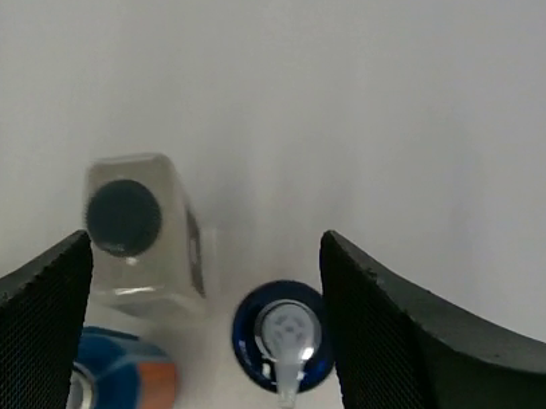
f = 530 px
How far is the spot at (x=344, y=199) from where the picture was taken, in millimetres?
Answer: About 427 millimetres.
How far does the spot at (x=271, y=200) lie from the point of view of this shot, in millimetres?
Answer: Close to 426 millimetres.
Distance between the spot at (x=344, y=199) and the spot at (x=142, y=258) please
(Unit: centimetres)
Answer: I get 21.8 centimetres.
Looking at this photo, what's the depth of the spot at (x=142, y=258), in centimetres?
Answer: Around 24.5 centimetres.
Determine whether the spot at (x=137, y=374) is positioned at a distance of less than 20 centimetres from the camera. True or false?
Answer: False
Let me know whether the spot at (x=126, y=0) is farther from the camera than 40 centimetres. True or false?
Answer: True
